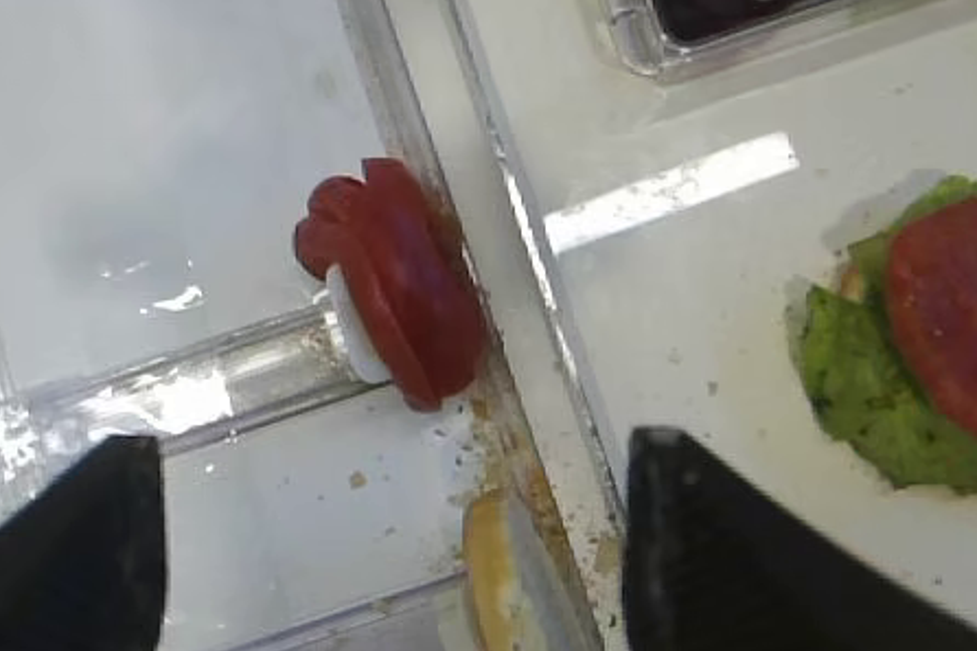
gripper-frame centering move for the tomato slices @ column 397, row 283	0.2 inches to the right, 2.2 inches down
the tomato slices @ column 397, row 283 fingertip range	8.1 inches
